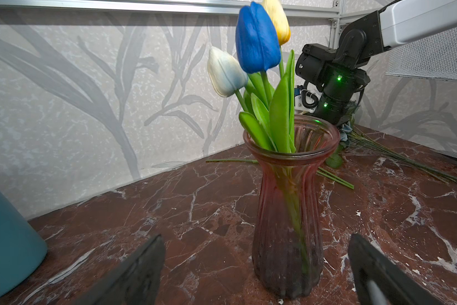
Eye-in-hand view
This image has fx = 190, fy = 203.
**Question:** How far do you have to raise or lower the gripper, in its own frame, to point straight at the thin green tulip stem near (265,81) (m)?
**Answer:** up: 0.059 m

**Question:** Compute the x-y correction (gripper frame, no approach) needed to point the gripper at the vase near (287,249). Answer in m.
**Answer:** right: 0.037 m and down: 0.121 m

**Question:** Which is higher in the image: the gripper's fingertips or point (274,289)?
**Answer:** the gripper's fingertips

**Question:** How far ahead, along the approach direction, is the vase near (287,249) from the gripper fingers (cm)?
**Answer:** 7.9 cm

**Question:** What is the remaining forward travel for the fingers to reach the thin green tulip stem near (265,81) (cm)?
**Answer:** 8.8 cm

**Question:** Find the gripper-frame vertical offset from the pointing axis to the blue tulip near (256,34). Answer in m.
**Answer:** up: 0.090 m

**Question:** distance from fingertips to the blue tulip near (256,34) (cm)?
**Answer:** 11.4 cm

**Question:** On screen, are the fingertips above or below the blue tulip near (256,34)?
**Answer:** below

